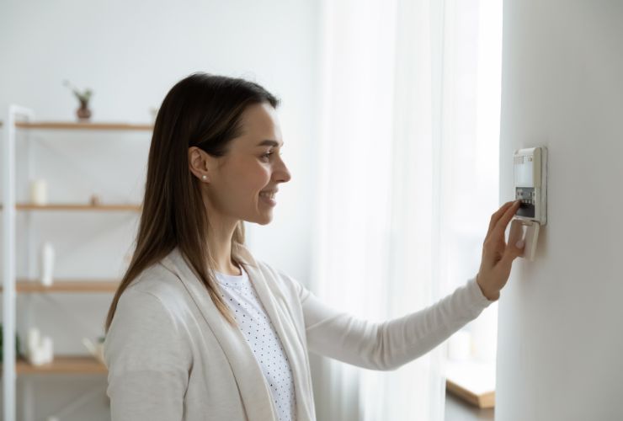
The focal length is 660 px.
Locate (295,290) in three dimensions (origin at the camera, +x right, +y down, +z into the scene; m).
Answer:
(-0.04, 0.18, 1.52)

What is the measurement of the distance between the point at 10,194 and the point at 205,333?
2316mm

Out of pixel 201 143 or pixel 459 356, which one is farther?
pixel 459 356

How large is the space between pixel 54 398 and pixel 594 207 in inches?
132

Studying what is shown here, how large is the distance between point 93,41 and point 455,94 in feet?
8.48

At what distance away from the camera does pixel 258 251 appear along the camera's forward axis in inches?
140

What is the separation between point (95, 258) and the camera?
347 centimetres

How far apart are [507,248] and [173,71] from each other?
8.95 feet

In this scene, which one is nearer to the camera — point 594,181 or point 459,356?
point 594,181

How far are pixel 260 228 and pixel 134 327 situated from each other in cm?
243

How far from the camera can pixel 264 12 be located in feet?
11.6

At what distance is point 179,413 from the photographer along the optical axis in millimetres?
1103

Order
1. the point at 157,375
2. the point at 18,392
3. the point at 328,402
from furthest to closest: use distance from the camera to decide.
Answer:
the point at 18,392
the point at 328,402
the point at 157,375

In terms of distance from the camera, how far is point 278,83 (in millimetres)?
3541

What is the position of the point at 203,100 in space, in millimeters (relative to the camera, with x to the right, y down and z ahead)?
(-210, -213, 1281)

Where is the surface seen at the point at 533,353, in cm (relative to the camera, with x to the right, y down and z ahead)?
(33, 21, 98)

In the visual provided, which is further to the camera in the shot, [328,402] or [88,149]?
[88,149]

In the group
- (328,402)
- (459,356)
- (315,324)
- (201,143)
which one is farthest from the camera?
(328,402)

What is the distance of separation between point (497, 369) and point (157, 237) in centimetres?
68

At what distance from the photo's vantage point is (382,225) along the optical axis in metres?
2.02

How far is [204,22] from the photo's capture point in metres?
3.50

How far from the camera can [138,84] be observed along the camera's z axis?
11.4ft

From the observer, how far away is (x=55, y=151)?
11.3 feet
